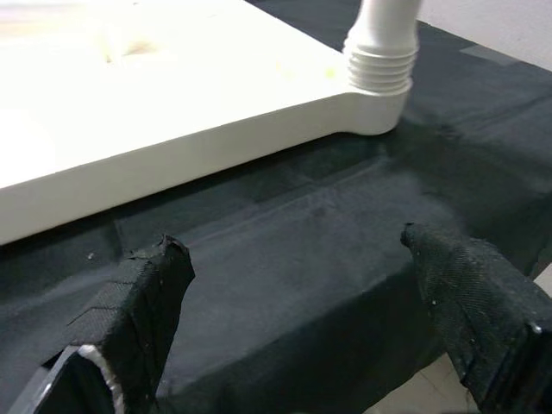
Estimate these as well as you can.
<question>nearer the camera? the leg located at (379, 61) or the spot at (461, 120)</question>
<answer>The leg located at (379, 61)</answer>
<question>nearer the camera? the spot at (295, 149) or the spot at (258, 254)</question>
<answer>The spot at (258, 254)</answer>
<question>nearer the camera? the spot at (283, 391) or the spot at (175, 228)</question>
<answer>The spot at (283, 391)</answer>
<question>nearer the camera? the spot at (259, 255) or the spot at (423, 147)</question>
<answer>The spot at (259, 255)</answer>
